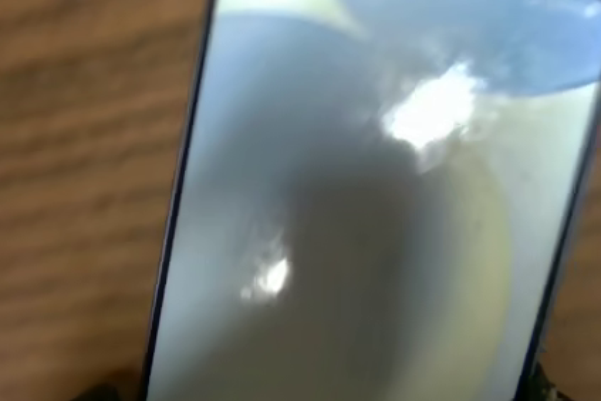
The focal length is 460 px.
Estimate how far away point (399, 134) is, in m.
0.087
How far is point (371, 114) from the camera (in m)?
0.087
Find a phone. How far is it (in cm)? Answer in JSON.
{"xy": [358, 245], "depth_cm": 9.0}
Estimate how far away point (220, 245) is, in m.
0.090
